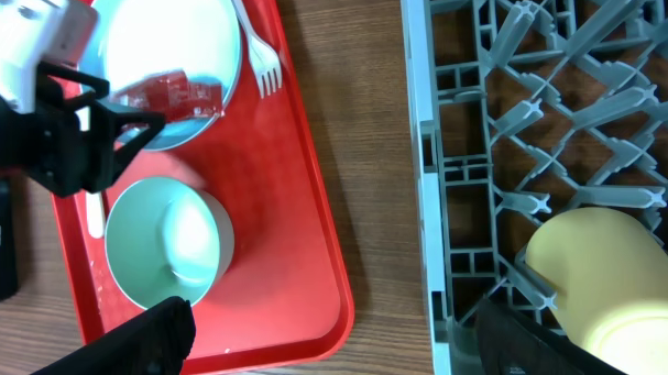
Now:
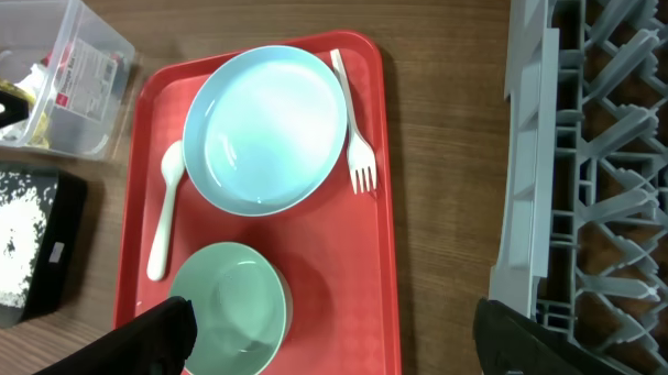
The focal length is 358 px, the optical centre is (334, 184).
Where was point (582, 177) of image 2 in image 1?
[483, 22]
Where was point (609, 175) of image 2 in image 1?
[507, 12]
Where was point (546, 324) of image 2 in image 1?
[467, 181]
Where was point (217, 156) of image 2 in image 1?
hidden
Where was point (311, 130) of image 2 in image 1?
[208, 45]
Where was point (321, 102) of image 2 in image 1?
[211, 12]
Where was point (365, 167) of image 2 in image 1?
[270, 70]
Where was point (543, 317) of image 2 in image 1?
[462, 172]
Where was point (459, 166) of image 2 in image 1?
[363, 45]
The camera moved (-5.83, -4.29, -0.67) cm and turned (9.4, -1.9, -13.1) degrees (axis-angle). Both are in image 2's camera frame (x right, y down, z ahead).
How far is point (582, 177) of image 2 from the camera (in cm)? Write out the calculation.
In image 1: (483, 22)
Lens distortion: small
With the camera's turn undone = (483, 22) rotated by (-9.4, 1.9, 13.1) degrees = (515, 123)
Disparity in x = 515 − 582 = -67 px
Pixels from centre = 515 − 334 = 181 px
Depth = (focal length × move right − pixels from centre × move ahead) / disparity = (358 × (-5.83) − 181 × (-0.67)) / (-67) = (-2087.14 − (-121.27)) / (-67) = -1965.87 / (-67) = 29.3 cm
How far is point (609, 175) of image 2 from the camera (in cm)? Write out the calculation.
In image 1: (507, 12)
Lens distortion: small
With the camera's turn undone = (507, 12) rotated by (-9.4, 1.9, 13.1) degrees = (539, 119)
Disparity in x = 539 − 609 = -70 px
Pixels from centre = 539 − 334 = 205 px
Depth = (focal length × move right − pixels from centre × move ahead) / disparity = (358 × (-5.83) − 205 × (-0.67)) / (-70) = (-2087.14 − (-137.35)) / (-70) = -1949.79 / (-70) = 27.9 cm
